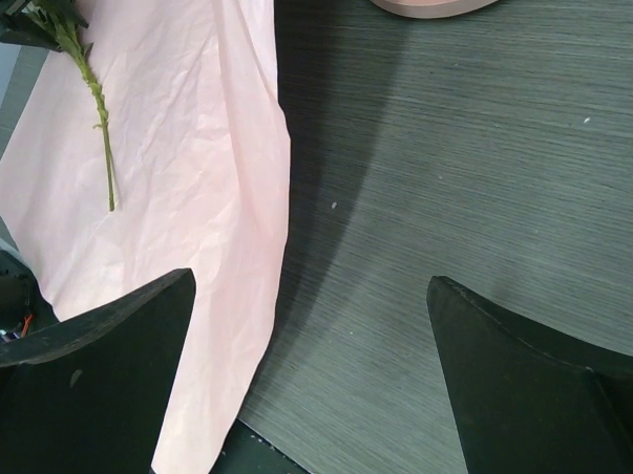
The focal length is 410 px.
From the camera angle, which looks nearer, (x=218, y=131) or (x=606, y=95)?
(x=606, y=95)

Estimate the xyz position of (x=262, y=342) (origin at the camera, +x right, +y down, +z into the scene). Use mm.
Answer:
(-37, 73, 283)

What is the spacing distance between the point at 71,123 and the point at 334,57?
0.36 meters

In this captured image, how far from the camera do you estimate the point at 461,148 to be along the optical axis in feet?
0.91

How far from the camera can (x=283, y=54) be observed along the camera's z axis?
361 millimetres

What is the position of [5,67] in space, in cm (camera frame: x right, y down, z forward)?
(-49.2, -26.8, 64.2)

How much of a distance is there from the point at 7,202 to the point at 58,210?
12.5cm

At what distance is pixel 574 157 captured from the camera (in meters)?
0.24

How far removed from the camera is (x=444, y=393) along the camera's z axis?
0.26 meters

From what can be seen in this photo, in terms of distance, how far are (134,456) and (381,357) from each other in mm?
205

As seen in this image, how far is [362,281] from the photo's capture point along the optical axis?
299 mm

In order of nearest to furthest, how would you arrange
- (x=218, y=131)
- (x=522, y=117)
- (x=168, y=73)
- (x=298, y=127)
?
(x=522, y=117), (x=298, y=127), (x=218, y=131), (x=168, y=73)

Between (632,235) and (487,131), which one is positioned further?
(487,131)

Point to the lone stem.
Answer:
(107, 148)

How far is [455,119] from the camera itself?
28.2cm

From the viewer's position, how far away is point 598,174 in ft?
0.78

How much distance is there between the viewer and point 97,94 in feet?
1.58

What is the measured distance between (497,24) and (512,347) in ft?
0.88
